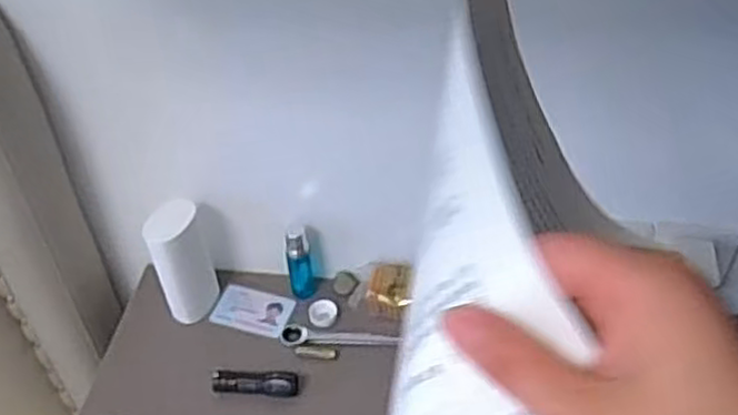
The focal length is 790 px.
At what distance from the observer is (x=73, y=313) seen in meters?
0.907

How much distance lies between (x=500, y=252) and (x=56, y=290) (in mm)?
724

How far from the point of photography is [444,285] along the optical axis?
0.286m

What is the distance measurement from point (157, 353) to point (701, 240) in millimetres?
578

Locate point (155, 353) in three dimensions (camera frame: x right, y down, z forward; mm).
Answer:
(-230, 157, 847)

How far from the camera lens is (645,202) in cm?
81.7

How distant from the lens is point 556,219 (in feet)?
1.525

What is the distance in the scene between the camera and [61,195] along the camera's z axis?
33.00 inches

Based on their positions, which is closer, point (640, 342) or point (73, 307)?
point (640, 342)

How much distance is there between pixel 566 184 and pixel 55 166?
0.562m

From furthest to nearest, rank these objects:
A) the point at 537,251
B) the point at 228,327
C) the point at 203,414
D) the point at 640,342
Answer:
the point at 228,327
the point at 203,414
the point at 537,251
the point at 640,342

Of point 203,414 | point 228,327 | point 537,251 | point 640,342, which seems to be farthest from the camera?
point 228,327

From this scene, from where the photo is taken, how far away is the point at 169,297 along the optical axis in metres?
0.860

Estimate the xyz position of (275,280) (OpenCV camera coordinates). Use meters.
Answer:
(-0.110, 0.085, 0.926)

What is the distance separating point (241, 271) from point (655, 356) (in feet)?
2.463

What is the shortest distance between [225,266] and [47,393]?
328 millimetres

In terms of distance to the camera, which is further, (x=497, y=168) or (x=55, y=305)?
(x=55, y=305)

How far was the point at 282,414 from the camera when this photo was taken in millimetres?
795

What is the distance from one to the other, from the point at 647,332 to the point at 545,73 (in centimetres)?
59.0

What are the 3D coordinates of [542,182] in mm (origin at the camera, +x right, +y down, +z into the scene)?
(101, -15, 459)

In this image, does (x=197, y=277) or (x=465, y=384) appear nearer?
(x=465, y=384)

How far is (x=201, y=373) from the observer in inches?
32.59

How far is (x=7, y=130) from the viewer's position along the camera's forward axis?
0.738 meters
